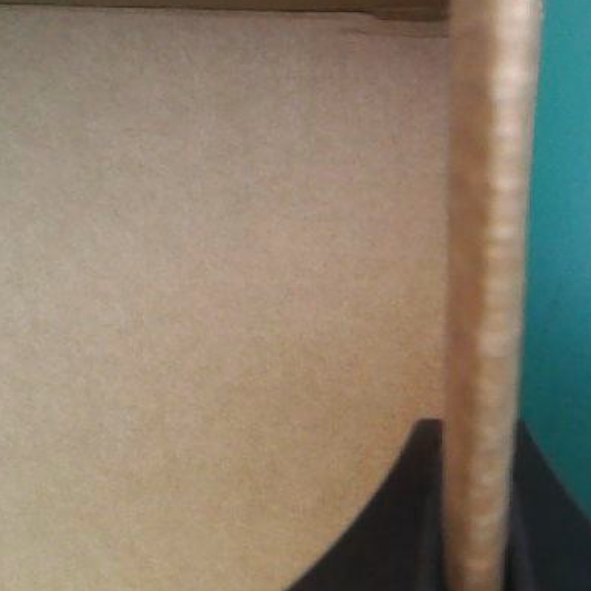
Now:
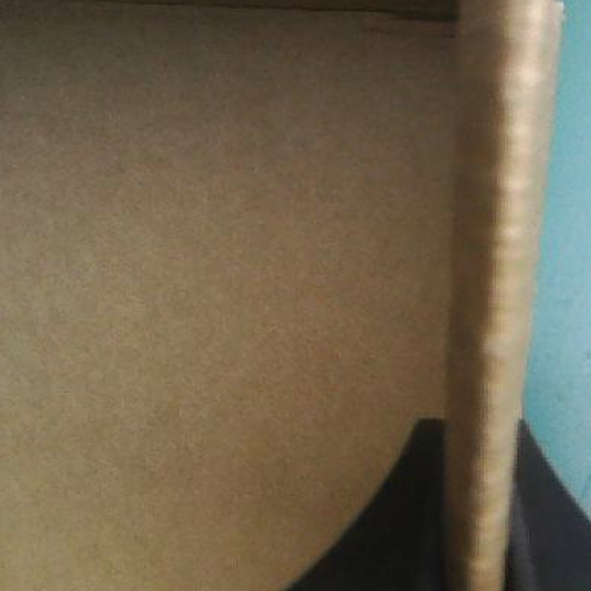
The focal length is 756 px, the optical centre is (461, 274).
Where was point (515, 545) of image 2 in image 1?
on the gripper
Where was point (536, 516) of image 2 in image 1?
on the gripper
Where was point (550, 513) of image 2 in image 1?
on the gripper
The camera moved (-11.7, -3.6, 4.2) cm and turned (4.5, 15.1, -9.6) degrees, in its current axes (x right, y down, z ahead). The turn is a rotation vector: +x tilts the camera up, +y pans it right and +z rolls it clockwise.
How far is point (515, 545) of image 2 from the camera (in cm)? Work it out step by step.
In image 1: it moves with the camera, so can't triangulate
Depth ≈ 8.2 cm
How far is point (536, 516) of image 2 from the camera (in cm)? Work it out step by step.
In image 1: it moves with the camera, so can't triangulate
Depth ≈ 8.9 cm
